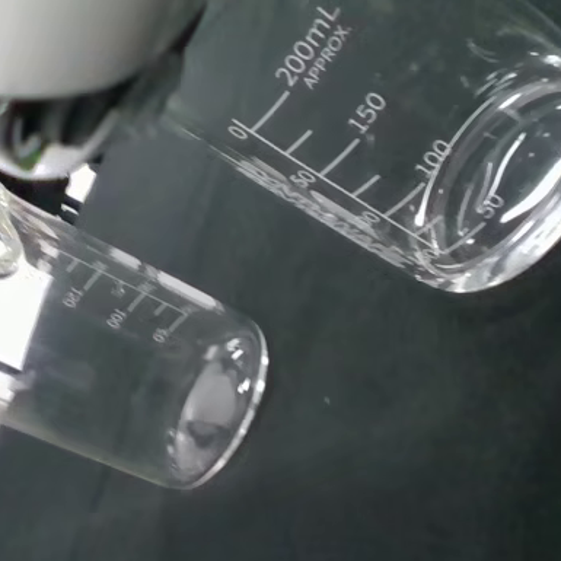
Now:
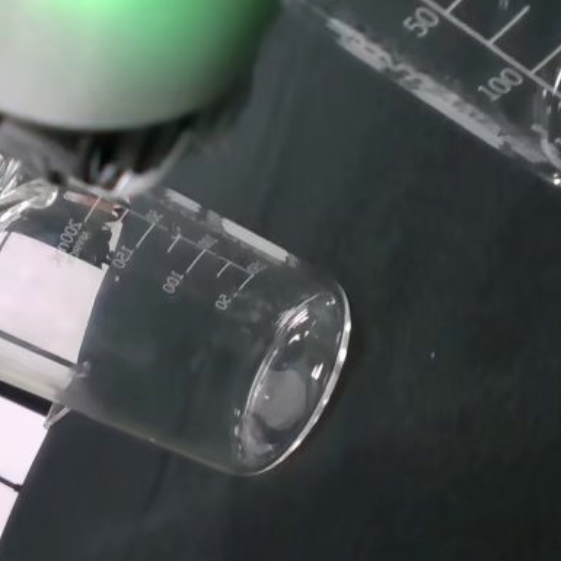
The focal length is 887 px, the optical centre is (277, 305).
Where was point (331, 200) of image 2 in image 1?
[256, 244]
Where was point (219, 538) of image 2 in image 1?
[154, 539]
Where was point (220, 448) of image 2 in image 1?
[155, 463]
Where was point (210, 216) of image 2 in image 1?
[148, 269]
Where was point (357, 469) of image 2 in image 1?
[266, 490]
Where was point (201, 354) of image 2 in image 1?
[140, 387]
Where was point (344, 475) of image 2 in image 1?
[256, 493]
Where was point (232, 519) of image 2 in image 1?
[165, 523]
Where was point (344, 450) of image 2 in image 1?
[257, 472]
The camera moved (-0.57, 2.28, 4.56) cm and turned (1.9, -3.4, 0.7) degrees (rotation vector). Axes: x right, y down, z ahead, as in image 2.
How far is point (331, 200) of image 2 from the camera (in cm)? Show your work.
Same point in image 1: (256, 244)
Lens distortion: small
With the camera's turn undone = (256, 244) rotated by (-1.9, 3.4, -0.7) degrees = (308, 273)
Parallax in y = 273 − 200 = 73 px
Pixels from centre = 273 − 305 = -32 px
Depth = (focal length × move down − pixels from centre × move ahead) ÷ parallax = (887 × 2.28 − (-32) × 4.56) ÷ 73 = (2022.36 − (-145.92)) ÷ 73 = 2168.28 ÷ 73 = 29.7 cm
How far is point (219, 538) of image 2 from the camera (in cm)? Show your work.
Same point in image 1: (154, 539)
Lens distortion: small
With the camera's turn undone = (154, 539) rotated by (-1.9, 3.4, -0.7) degrees = (209, 570)
Parallax in y = 570 − 538 = 32 px
Pixels from centre = 570 − 305 = 265 px
Depth = (focal length × move down − pixels from centre × move ahead) ÷ parallax = (887 × 2.28 − 265 × 4.56) ÷ 32 = (2022.36 − 1208.4) ÷ 32 = 813.96 ÷ 32 = 25.4 cm
